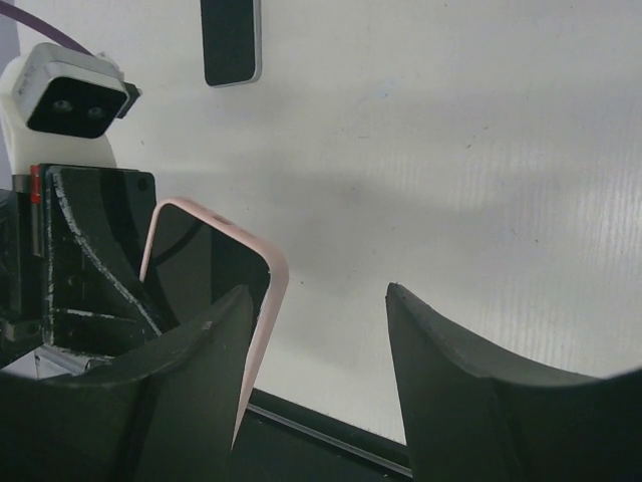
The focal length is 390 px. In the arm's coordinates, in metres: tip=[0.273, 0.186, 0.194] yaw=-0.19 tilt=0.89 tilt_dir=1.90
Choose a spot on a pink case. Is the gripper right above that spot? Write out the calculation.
Pink case: at (279, 273)
Where the gripper would land: (445, 240)
Gap right in the image ≈ -0.022 m
Gap up in the image ≈ 0.004 m
Image right, in the arm's axes = (cos(yaw), sin(yaw)) = (cos(-0.19), sin(-0.19)) = (0.982, -0.189)
Image up, in the arm's axes = (-sin(yaw), cos(yaw)) = (0.189, 0.982)
Move = gap right × image right + gap up × image up = -0.022 × (0.982, -0.189) + 0.004 × (0.189, 0.982) = (-0.021, 0.008) m
Goal = tip + move = (0.273, 0.186) + (-0.021, 0.008) = (0.252, 0.194) m
Length of the move = √((-0.021)² + 0.008²) = 0.022 m
Lined up (within 0.02 m)? 0.022 ≥ 0.02, so no
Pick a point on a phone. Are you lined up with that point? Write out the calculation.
Phone: at (231, 22)
Where the gripper would land: (445, 240)
Gap right in the image ≈ -0.204 m
Gap up in the image ≈ 0.200 m
Image right, in the arm's axes = (cos(yaw), sin(yaw)) = (cos(-0.19), sin(-0.19)) = (0.982, -0.189)
Image up, in the arm's axes = (-sin(yaw), cos(yaw)) = (0.189, 0.982)
Move = gap right × image right + gap up × image up = -0.204 × (0.982, -0.189) + 0.200 × (0.189, 0.982) = (-0.163, 0.235) m
Goal = tip + move = (0.273, 0.186) + (-0.163, 0.235) = (0.110, 0.421) m
Length of the move = √((-0.163)² + 0.235²) = 0.286 m
Lined up (within 0.02 m)? 0.286 ≥ 0.02, so no
